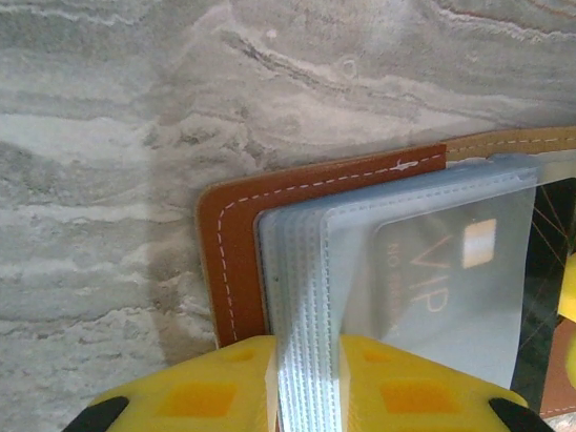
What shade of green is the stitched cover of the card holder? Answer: it's brown, not green
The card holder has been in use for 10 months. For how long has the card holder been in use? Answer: 10 months
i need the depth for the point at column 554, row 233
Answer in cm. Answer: About 10.0 cm.
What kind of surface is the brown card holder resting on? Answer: a grey marbled surface
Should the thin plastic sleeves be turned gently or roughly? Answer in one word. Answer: gently
